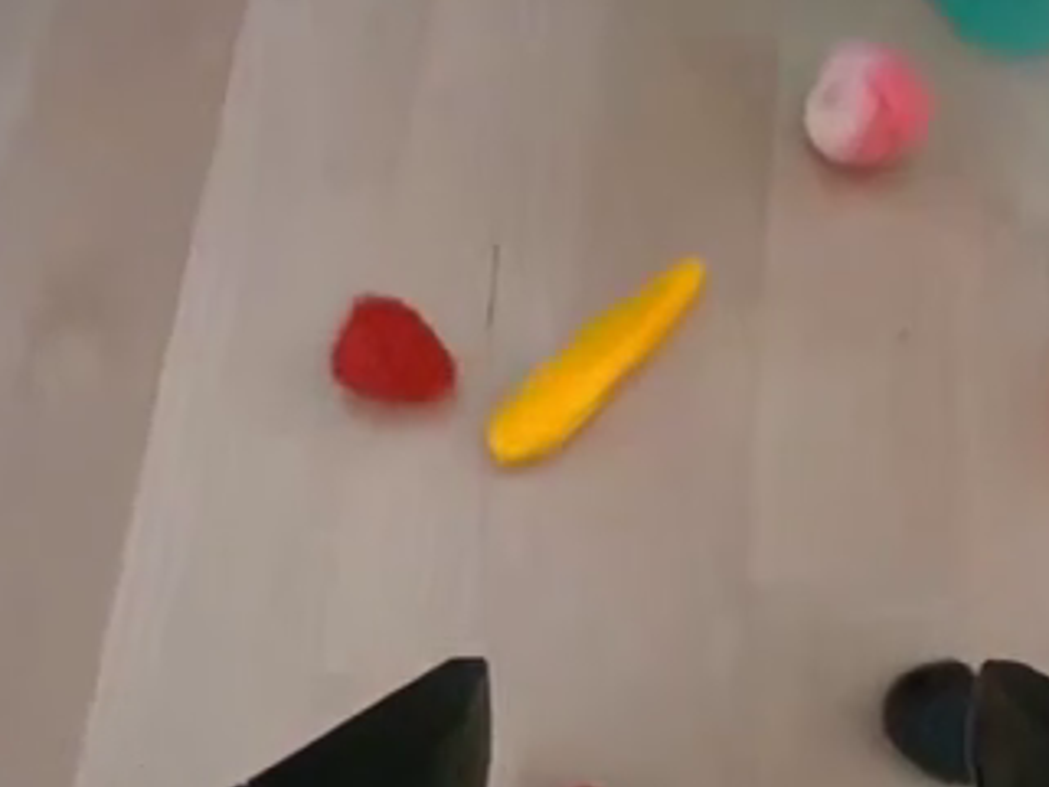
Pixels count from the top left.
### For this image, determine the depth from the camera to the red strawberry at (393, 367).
23.3 centimetres

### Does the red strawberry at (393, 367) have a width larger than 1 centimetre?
Yes

